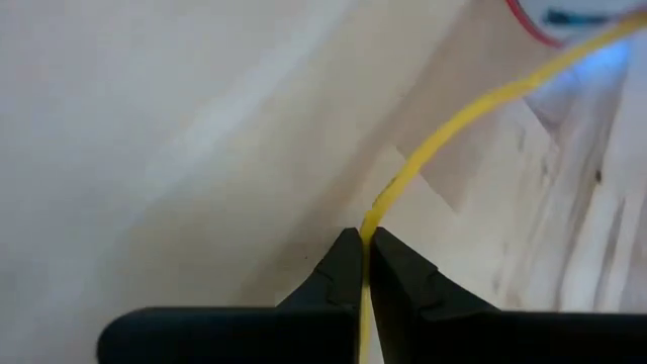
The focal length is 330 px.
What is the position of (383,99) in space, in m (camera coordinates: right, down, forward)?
(0.023, -0.034, 0.130)

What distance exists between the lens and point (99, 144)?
0.277ft

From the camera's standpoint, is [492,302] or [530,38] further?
[530,38]

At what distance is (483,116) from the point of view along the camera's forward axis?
157 millimetres

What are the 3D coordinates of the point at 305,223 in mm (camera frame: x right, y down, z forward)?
(-7, 13, 108)

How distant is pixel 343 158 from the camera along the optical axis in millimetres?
118

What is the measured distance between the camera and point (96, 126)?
85 millimetres

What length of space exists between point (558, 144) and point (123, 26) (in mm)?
212

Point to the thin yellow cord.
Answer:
(445, 132)

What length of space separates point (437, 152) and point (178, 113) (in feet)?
0.33

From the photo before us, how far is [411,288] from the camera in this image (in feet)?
0.21

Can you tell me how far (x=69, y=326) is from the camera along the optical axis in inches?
3.02

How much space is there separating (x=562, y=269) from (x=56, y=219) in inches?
8.42

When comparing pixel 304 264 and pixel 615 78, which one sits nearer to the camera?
pixel 304 264

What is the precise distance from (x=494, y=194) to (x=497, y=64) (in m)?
0.07

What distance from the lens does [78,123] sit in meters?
0.08

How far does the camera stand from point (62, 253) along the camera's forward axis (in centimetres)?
7.8

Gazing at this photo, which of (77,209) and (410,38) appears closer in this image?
(77,209)
